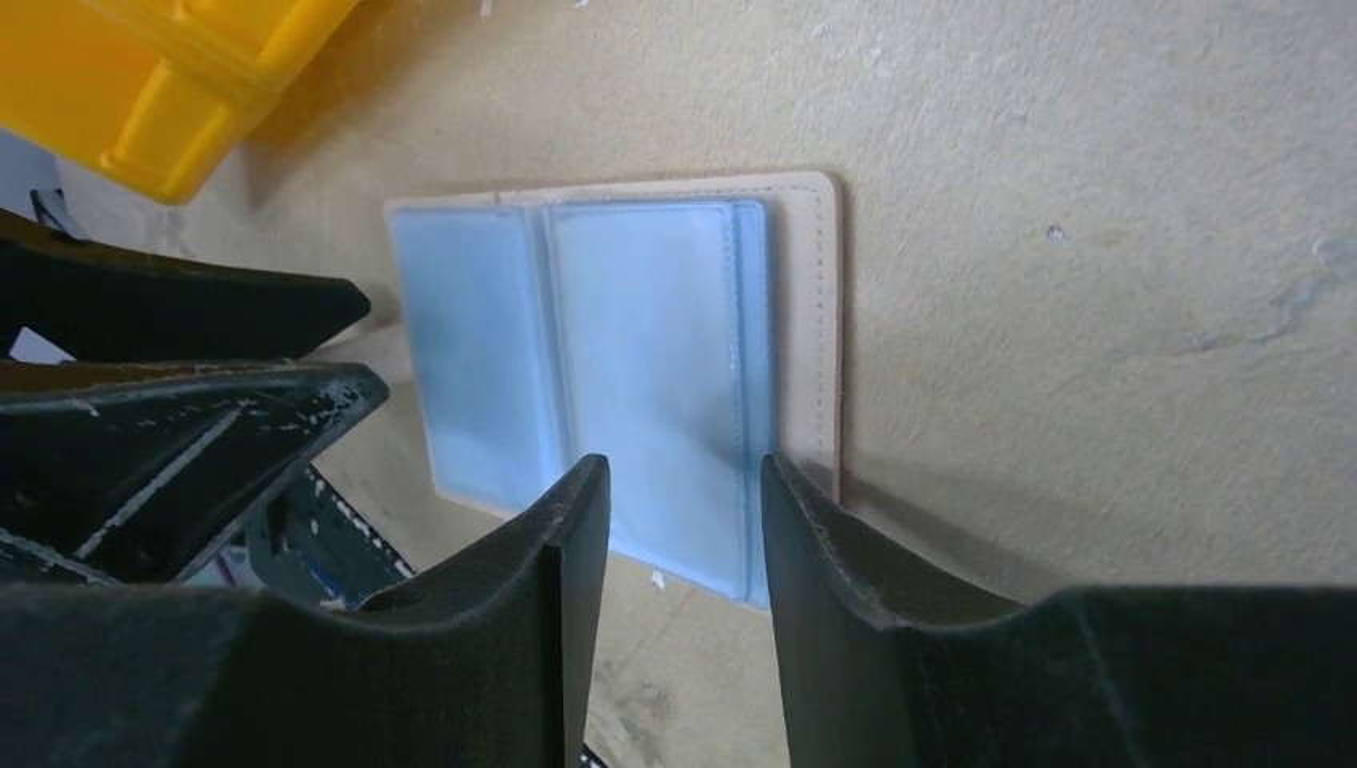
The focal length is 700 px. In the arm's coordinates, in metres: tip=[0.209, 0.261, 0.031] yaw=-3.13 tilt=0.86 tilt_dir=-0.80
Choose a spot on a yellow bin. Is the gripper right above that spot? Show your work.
Yellow bin: pixel (181, 104)
Going straight down, the gripper lands at: (739, 439)
Offset right in the picture: about -0.195 m
Offset up in the picture: about 0.081 m
Picture right, in the arm's axes = (cos(yaw), sin(yaw)) = (cos(-3.13), sin(-3.13)) = (-1.000, -0.012)
Picture up, in the arm's axes = (-sin(yaw), cos(yaw)) = (0.012, -1.000)
Move = offset right * picture right + offset up * picture up = -0.195 * (-1.000, -0.012) + 0.081 * (0.012, -1.000) = (0.196, -0.079) m
New position = tip + move = (0.209, 0.261) + (0.196, -0.079) = (0.405, 0.182) m
Distance to move = sqrt(0.196^2 + (-0.079)^2) = 0.211 m
Lined up (within 0.02 m)? 0.211 >= 0.02, so no
